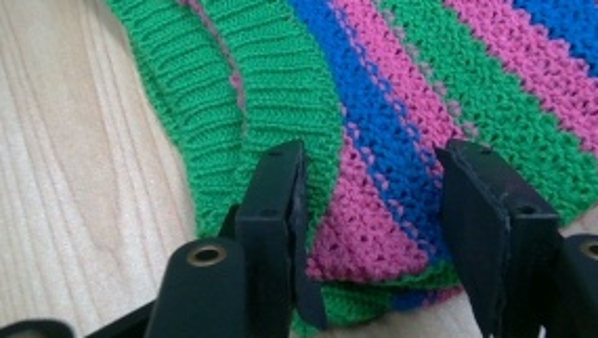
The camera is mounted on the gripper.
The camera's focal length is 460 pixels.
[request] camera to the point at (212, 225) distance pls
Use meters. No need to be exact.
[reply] It's 0.10 m away.
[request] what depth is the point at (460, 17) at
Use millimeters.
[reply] Approximately 107 mm.
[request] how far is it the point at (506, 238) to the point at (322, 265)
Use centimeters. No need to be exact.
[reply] It's about 4 cm.
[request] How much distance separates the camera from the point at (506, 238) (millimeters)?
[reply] That's 64 mm.
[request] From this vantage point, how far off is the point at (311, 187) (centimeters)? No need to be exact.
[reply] The depth is 9 cm.
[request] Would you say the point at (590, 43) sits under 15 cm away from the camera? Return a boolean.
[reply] true
